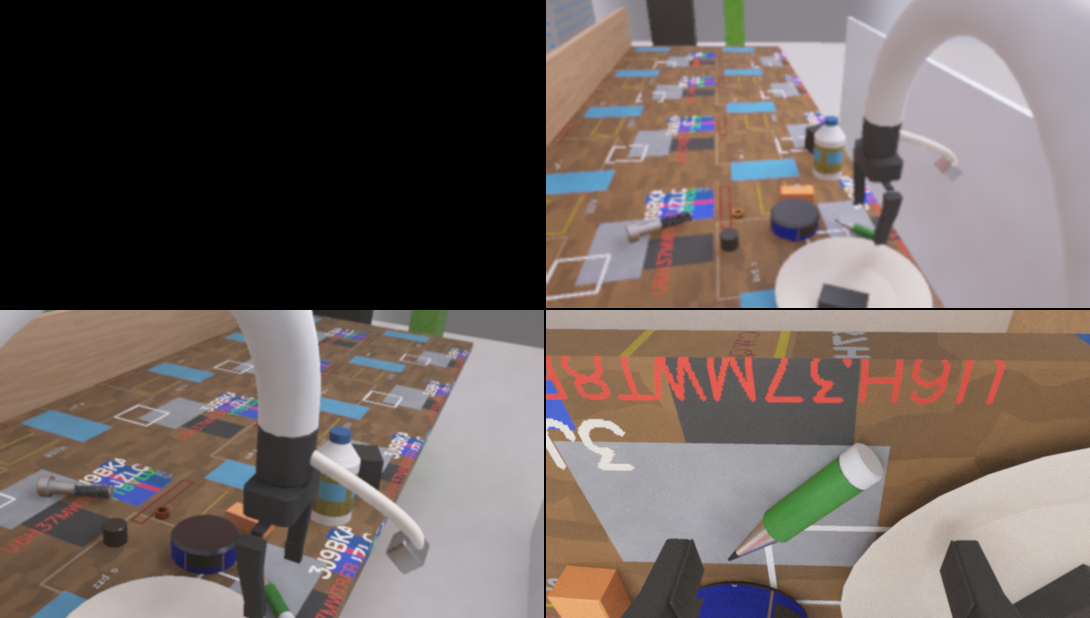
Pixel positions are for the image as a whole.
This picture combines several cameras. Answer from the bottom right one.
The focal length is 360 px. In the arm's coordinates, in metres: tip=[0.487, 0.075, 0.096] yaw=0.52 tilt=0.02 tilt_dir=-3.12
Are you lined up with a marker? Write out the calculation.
Marker: pixel (815, 498)
Spot straight below the gripper: (822, 516)
Gap right in the image: about -0.003 m
Gap up in the image: about 0.011 m
Image right, in the arm's axes = (cos(yaw), sin(yaw)) = (cos(0.52), sin(0.52)) = (0.868, 0.497)
Image up, in the arm's axes = (-sin(yaw), cos(yaw)) = (-0.497, 0.868)
Move = gap right * image right + gap up * image up = -0.003 * (0.868, 0.497) + 0.011 * (-0.497, 0.868) = (-0.008, 0.008) m
Goal = tip + move = (0.487, 0.075) + (-0.008, 0.008) = (0.479, 0.083) m
Length of the move = sqrt((-0.008)^2 + 0.008^2) = 0.011 m
Lined up (within 0.02 m)? 0.011 < 0.02, so yes
